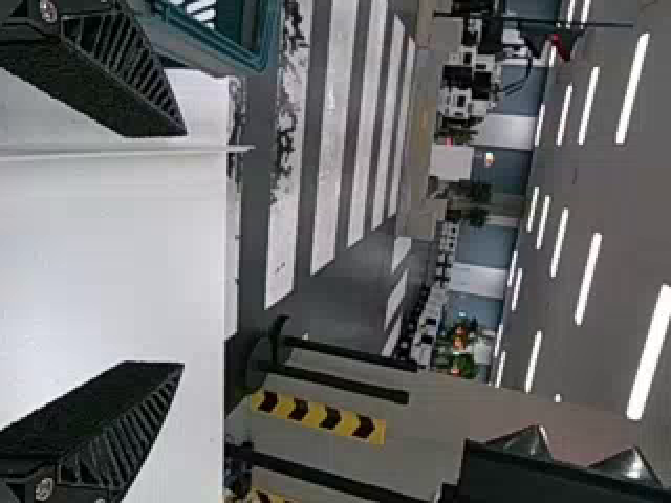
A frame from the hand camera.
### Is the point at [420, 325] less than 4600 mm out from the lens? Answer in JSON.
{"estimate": false}

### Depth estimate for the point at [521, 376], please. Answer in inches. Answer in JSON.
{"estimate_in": 365.2}

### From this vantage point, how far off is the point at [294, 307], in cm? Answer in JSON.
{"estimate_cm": 313.1}

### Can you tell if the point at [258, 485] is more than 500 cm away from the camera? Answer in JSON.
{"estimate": false}

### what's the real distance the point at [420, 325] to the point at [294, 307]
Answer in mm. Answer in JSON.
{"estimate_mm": 7447}

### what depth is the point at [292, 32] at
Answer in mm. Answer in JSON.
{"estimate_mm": 2389}

